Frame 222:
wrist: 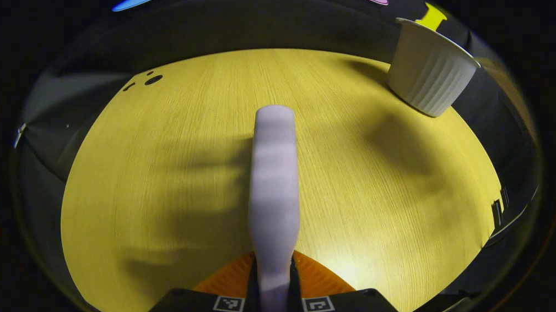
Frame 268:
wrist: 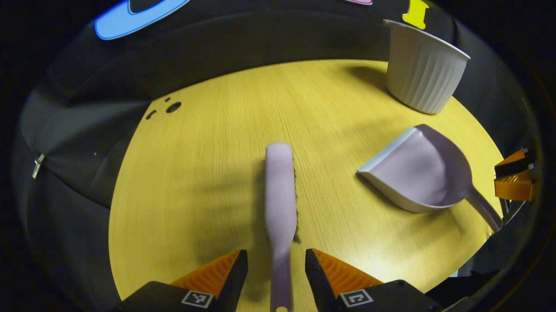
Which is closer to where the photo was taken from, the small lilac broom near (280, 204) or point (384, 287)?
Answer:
point (384, 287)
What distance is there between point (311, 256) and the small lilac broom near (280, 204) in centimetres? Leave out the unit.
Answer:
6.6
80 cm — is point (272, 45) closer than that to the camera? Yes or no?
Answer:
yes
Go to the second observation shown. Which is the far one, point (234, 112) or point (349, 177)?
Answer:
point (234, 112)
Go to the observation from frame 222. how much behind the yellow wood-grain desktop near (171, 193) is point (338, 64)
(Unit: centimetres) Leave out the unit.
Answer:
22.4
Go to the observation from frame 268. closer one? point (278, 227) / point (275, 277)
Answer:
point (275, 277)
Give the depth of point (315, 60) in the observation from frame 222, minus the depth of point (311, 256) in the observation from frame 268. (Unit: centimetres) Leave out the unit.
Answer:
26.2
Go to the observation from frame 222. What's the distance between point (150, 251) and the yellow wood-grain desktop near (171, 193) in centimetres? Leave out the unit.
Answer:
7.7
